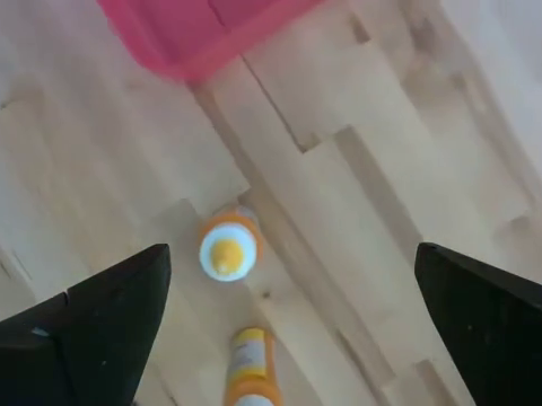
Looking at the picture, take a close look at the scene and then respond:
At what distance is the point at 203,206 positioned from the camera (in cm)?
26.5

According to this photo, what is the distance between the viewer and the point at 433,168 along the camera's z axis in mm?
271

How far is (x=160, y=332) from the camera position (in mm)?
270

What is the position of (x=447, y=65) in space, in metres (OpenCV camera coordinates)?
(0.129, -0.100, 0.267)

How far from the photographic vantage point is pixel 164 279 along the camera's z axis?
3.92 inches

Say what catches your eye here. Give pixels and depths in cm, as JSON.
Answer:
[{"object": "yellow-capped bottle", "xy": [227, 250], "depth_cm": 17.0}, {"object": "orange-capped bottle", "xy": [246, 361], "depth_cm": 22.3}]

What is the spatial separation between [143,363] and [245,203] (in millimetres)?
183

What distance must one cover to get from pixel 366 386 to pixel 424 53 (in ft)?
0.826

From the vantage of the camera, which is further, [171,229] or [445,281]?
[171,229]

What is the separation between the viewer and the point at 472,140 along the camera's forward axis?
0.271m

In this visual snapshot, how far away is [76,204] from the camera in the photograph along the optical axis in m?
0.261

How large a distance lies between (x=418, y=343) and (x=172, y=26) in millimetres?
295

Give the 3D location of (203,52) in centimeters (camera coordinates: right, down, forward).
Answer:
(-4.7, -10.6, 25.8)

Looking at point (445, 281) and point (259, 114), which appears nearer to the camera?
point (445, 281)

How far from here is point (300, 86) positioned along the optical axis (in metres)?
0.263

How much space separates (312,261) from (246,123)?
111mm

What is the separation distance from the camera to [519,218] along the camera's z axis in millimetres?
277

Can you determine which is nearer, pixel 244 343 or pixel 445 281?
pixel 445 281
